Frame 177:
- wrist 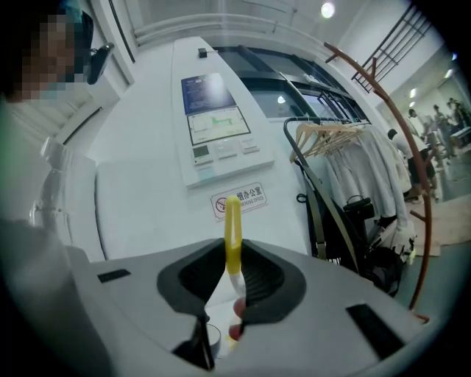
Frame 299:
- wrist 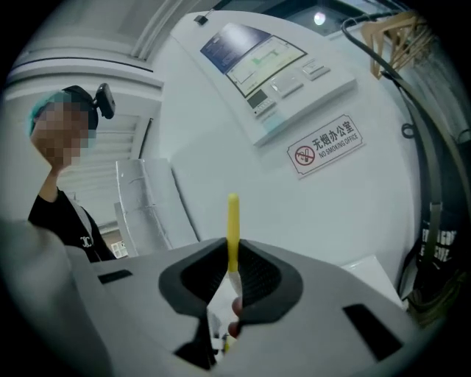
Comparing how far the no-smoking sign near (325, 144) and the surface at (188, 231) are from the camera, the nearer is the no-smoking sign near (325, 144).
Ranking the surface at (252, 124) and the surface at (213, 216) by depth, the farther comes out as the surface at (213, 216).
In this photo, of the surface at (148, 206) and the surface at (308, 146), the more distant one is the surface at (148, 206).
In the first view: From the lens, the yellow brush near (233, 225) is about 9.9cm away.
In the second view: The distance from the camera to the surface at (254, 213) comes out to 45.5cm.
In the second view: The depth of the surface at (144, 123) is 100.8cm.
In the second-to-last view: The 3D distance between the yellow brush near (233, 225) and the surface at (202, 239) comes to 41.6cm.
